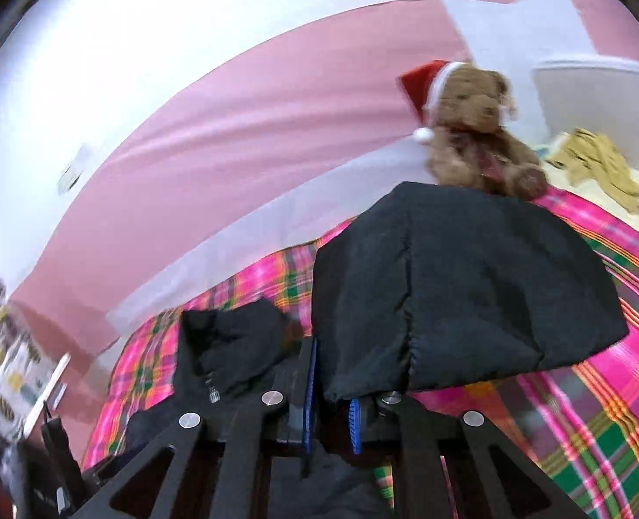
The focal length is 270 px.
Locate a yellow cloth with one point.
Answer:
(600, 164)

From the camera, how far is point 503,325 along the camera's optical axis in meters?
0.09

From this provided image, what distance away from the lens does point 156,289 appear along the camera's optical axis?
86.3 cm

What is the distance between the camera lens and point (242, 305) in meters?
0.64

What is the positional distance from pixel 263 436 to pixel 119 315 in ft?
3.95

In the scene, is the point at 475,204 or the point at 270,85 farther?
the point at 270,85

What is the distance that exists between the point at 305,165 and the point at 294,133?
0.10 metres

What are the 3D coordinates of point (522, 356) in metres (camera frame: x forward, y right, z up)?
(0.080, 0.082, -0.038)

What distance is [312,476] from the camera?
0.746 ft

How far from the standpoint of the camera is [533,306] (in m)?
0.09

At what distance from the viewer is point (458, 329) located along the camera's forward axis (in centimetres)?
8.8

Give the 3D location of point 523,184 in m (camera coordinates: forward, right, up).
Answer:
(0.500, 0.495, 0.196)

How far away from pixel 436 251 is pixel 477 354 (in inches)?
1.80

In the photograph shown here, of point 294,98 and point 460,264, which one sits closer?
point 460,264

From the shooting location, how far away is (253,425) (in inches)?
2.39

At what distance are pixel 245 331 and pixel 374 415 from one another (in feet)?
1.37

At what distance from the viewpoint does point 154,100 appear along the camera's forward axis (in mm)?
600

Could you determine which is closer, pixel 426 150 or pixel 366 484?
pixel 366 484
